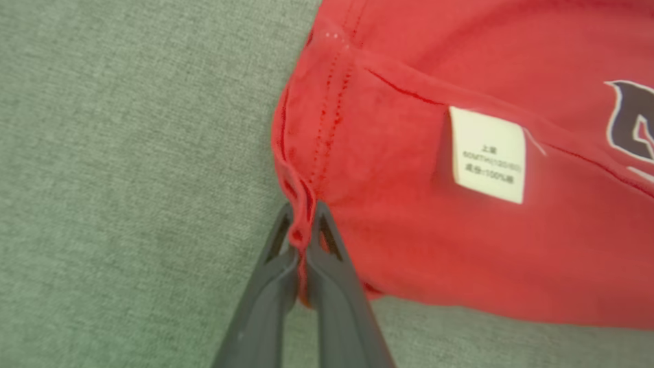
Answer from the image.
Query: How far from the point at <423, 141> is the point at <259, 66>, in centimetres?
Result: 6.7
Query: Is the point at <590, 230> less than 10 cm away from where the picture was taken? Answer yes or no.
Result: No.
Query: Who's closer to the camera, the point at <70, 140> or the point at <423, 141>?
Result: point at <70, 140>
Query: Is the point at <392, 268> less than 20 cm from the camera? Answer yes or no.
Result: Yes.
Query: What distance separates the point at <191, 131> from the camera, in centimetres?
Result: 11.1
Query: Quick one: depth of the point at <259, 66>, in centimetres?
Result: 12.4
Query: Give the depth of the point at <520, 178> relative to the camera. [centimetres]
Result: 11.9
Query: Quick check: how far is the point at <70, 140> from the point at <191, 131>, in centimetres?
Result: 3.8
